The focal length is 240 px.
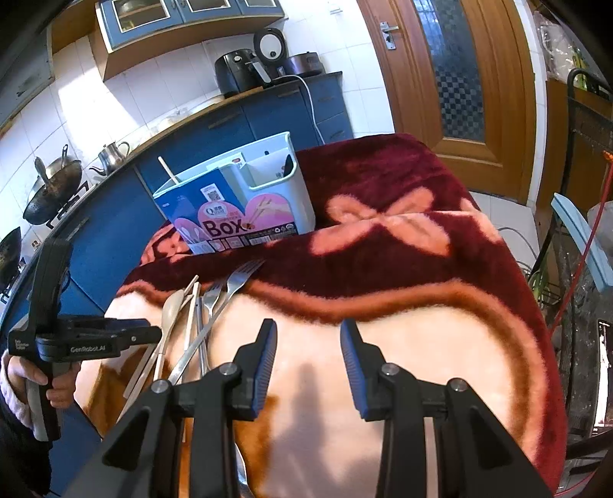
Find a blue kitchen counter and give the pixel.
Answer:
(268,110)

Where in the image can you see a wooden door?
(452,76)

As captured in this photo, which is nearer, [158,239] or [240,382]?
[240,382]

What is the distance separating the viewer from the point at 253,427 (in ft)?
0.426

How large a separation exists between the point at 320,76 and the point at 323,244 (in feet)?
4.148

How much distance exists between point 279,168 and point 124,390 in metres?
0.326

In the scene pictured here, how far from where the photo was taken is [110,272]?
1.801 ft

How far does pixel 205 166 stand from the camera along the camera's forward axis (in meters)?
0.278

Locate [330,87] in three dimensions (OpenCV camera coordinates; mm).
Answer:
(138, -1042, 1074)

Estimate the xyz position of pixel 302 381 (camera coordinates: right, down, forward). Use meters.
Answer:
(-0.003, 0.079, 0.146)

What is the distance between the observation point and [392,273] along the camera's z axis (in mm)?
187

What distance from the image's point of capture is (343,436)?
11.1cm

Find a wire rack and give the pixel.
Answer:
(546,295)

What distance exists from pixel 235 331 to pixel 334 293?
9.3 centimetres

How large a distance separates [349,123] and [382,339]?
59.76 inches

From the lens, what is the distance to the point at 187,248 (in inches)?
14.66

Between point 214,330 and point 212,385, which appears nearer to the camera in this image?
point 212,385

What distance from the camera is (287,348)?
0.170 meters

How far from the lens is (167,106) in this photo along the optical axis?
87.2 centimetres

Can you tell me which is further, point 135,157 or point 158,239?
point 135,157
